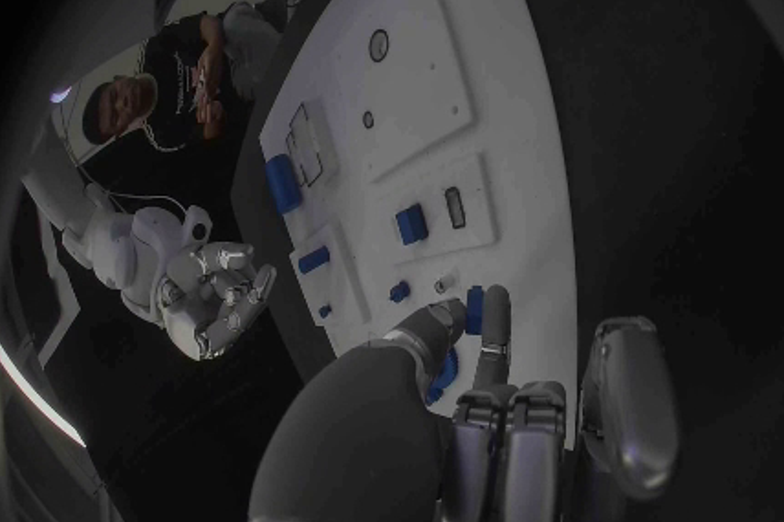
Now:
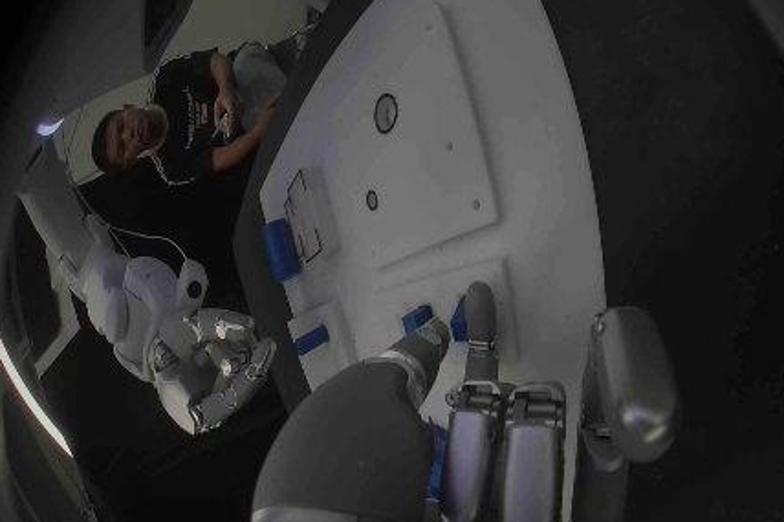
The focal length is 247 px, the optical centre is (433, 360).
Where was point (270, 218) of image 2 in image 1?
[270, 156]
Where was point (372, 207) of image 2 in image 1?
[368, 126]
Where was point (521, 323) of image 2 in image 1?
[497, 209]
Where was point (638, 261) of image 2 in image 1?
[596, 147]
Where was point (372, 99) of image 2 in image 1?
[367, 35]
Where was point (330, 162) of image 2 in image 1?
[329, 94]
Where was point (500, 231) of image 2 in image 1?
[477, 132]
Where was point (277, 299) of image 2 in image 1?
[278, 237]
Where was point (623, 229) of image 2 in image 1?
[581, 122]
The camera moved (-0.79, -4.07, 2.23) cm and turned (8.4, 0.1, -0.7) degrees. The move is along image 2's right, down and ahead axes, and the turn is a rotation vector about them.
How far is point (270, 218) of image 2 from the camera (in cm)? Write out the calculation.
Same point in image 1: (270, 156)
Lens distortion: too large to triangulate
Depth ≈ 29.3 cm
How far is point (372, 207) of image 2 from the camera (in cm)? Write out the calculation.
Same point in image 1: (368, 126)
Lens distortion: too large to triangulate
Depth ≈ 16.6 cm
